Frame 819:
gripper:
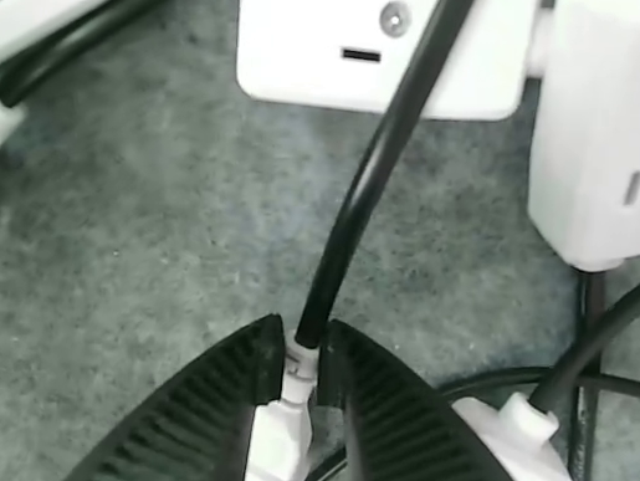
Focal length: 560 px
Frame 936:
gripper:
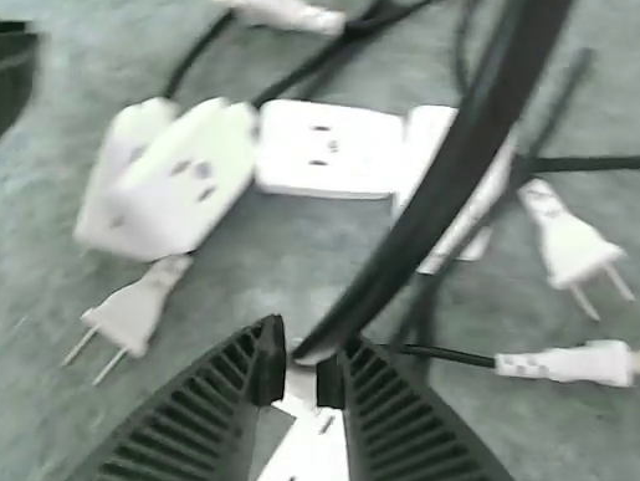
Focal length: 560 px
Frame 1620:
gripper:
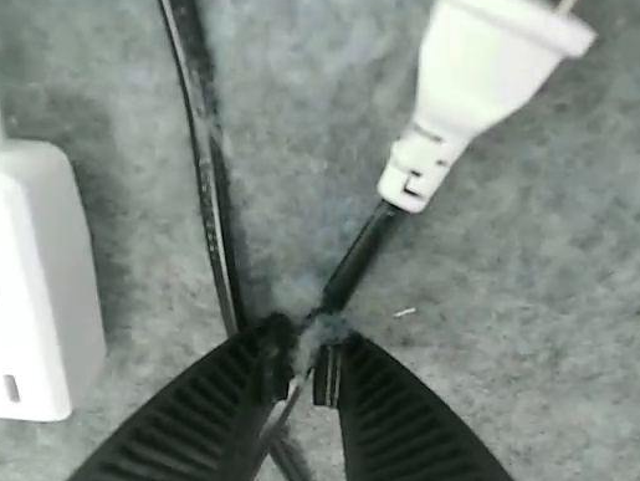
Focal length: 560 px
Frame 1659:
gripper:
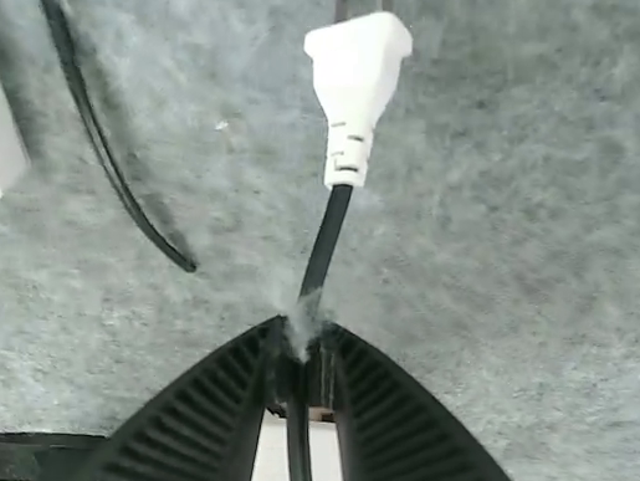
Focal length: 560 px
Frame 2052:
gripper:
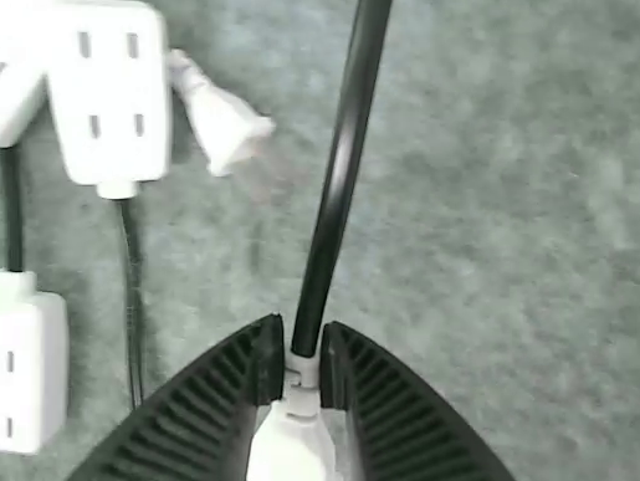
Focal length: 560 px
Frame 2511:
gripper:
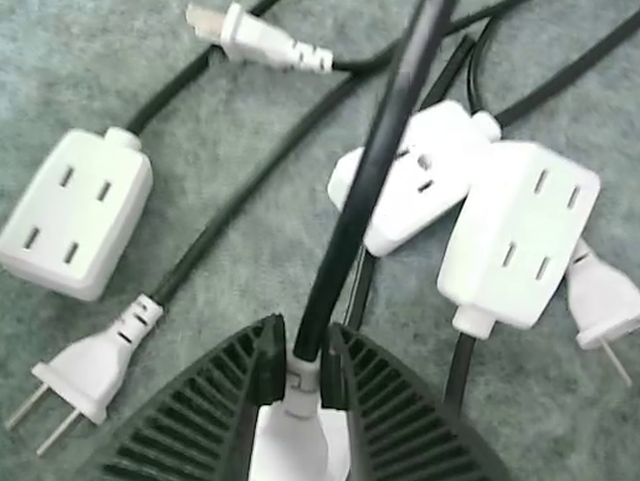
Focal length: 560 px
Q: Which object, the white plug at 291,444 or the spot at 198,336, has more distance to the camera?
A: The spot at 198,336.
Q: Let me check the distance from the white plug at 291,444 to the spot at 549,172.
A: Around 10.2 centimeters.
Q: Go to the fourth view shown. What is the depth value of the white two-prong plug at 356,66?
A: Around 12.4 centimeters.
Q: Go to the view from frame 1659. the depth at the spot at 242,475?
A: Around 9.6 centimeters.
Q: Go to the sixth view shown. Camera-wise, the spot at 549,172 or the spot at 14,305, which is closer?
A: The spot at 549,172.
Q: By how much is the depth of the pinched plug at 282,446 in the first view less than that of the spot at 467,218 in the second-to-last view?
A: 6.0 centimeters.
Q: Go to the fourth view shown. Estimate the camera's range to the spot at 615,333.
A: Around 20.8 centimeters.
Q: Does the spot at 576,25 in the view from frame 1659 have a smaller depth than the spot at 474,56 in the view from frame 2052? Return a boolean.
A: True
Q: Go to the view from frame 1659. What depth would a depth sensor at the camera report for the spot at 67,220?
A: Around 19.5 centimeters.
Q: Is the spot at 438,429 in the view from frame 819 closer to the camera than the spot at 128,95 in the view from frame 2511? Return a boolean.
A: True
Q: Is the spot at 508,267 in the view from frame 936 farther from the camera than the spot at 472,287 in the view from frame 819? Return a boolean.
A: True
